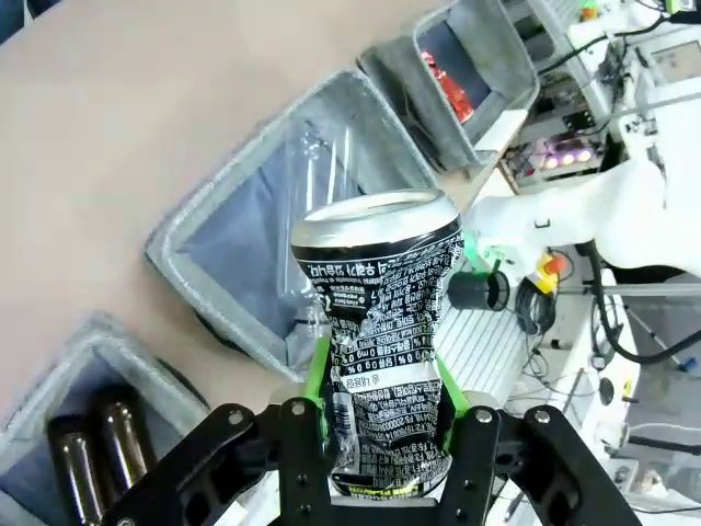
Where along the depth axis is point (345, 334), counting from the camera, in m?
Somewhere near 0.118m.

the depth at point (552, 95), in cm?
168.3cm or so.

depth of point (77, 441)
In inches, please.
About 11.3in from the camera.

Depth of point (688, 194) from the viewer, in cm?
119.5cm from the camera.

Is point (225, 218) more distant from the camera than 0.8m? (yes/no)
No.

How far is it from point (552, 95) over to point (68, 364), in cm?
approx 211.1cm

